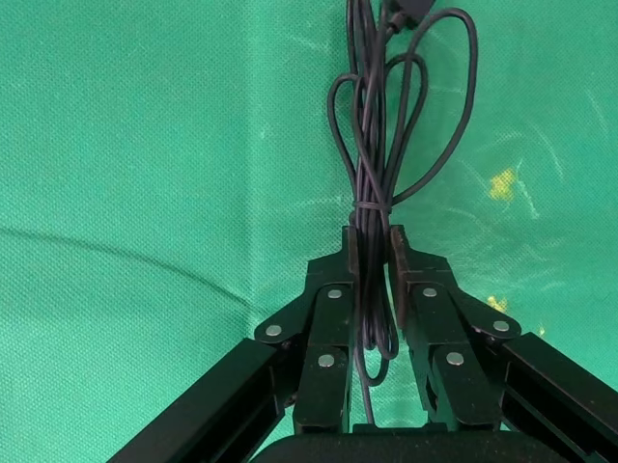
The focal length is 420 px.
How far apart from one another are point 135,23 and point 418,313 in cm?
14.3

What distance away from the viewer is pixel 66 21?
157 mm

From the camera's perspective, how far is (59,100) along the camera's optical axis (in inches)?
6.25

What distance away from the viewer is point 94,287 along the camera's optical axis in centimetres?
16.7

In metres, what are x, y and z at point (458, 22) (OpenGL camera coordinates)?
(0.063, 0.088, -0.171)

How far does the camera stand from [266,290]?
17.5 cm

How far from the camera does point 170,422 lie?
3.03 inches

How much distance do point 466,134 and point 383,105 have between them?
0.05m

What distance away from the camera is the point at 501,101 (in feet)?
0.58

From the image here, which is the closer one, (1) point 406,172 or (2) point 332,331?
(2) point 332,331

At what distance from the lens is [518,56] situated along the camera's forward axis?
17.7 cm

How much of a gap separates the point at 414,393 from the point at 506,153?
0.378 feet

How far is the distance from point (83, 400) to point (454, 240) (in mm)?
165

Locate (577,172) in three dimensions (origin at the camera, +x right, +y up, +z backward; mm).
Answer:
(126, 28, -185)

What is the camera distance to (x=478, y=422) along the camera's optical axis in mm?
70

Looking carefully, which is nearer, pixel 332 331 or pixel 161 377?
pixel 332 331
